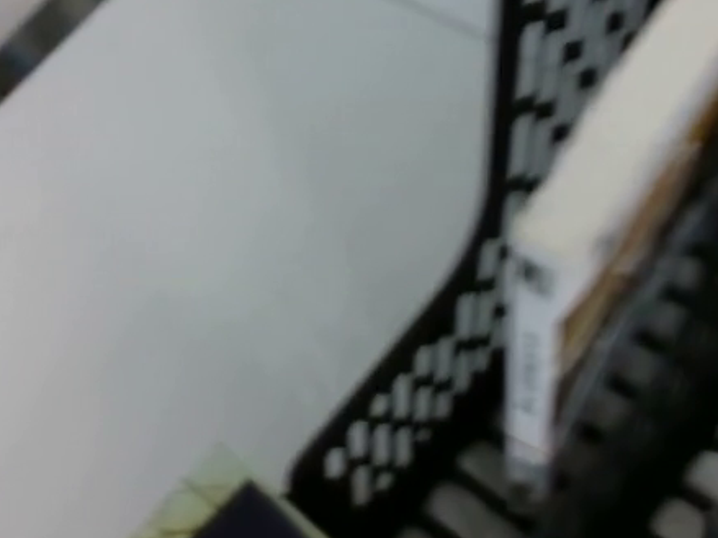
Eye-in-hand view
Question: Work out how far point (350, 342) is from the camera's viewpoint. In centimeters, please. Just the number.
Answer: 46

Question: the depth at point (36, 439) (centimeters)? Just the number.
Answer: 48

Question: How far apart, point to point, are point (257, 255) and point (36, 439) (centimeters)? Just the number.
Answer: 14

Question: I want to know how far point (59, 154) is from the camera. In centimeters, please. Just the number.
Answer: 57

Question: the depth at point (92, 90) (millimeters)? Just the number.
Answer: 588

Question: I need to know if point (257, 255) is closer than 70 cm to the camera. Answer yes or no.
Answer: Yes

